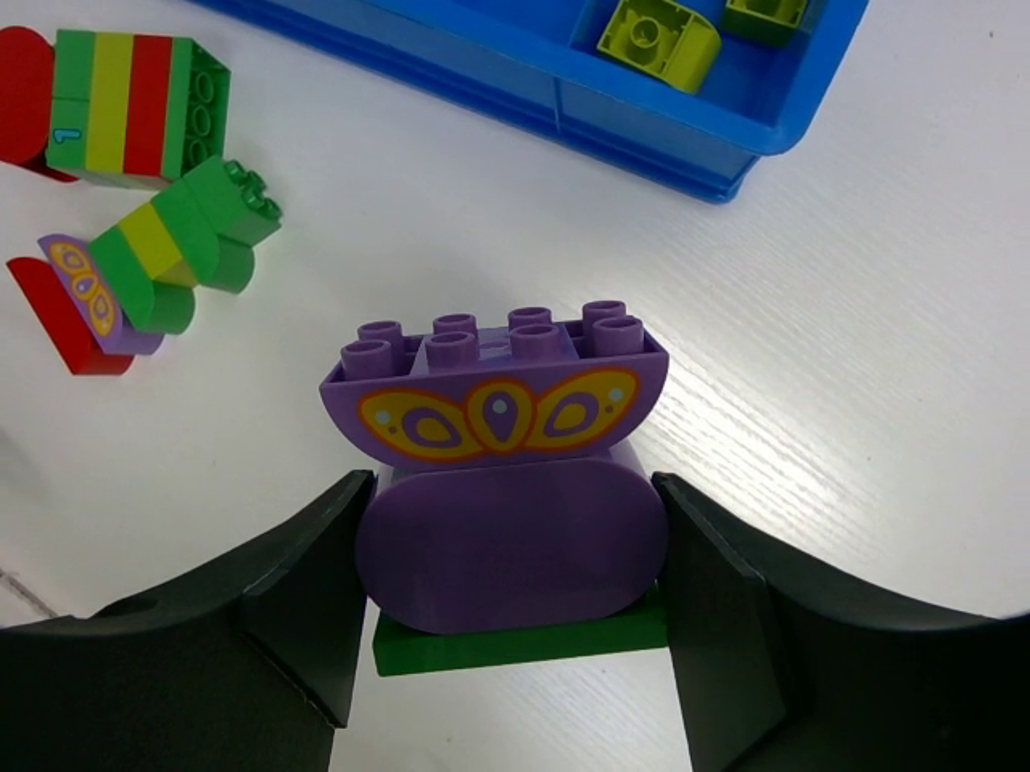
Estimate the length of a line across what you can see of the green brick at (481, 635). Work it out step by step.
Physical span: about 6.0 cm
Endpoints: (373, 645), (665, 620)
Span in pixels = sqrt((665 - 373)^2 + (645 - 620)^2) = 293 px
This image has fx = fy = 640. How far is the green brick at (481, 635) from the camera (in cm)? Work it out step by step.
Depth = focal length * physical span / span in pixels = 640 * 6.0 / 293 = 13.1 cm
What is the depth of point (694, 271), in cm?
29.6
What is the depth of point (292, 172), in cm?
31.3
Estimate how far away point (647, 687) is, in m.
0.30
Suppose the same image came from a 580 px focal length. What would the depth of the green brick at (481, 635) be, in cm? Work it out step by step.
Depth = focal length * physical span / span in pixels = 580 * 6.0 / 293 = 11.9 cm
